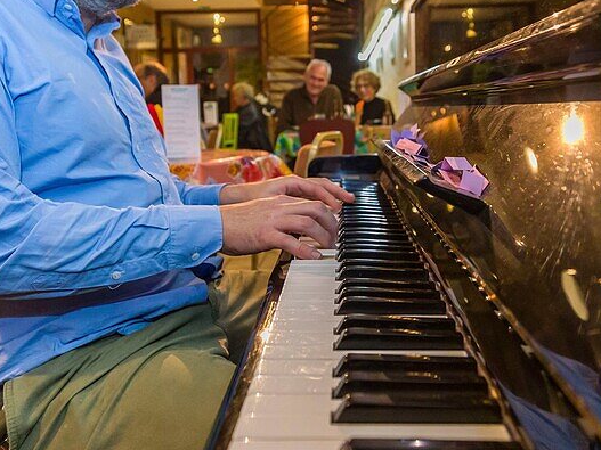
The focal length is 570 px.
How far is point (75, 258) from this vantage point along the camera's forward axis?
987 millimetres

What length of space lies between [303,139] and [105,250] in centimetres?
479

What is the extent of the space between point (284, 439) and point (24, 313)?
700 millimetres

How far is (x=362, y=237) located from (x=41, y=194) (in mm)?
647

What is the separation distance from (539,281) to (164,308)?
788mm

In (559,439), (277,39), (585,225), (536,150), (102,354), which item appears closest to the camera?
(559,439)

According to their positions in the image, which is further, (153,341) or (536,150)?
(153,341)

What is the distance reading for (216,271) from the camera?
1591mm

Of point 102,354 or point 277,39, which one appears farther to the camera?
point 277,39

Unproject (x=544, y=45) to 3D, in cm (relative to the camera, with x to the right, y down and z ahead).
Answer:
(32, -24, 69)

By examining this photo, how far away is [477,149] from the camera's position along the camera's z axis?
117 cm

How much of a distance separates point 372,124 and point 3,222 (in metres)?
5.17

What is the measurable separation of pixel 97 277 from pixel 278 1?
12857mm

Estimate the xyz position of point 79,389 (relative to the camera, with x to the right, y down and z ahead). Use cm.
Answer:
(-35, 26, 101)

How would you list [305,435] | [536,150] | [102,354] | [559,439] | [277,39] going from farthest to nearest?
[277,39] → [102,354] → [536,150] → [305,435] → [559,439]

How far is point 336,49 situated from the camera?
1402 centimetres

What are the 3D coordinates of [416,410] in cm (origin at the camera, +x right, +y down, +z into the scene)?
(12, 18, 59)

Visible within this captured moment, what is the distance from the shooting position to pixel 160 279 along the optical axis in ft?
4.19

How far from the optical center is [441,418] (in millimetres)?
575

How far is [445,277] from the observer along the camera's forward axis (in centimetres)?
86

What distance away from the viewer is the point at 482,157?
1110mm

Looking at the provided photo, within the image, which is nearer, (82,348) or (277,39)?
(82,348)

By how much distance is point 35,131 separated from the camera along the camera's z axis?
1137 millimetres
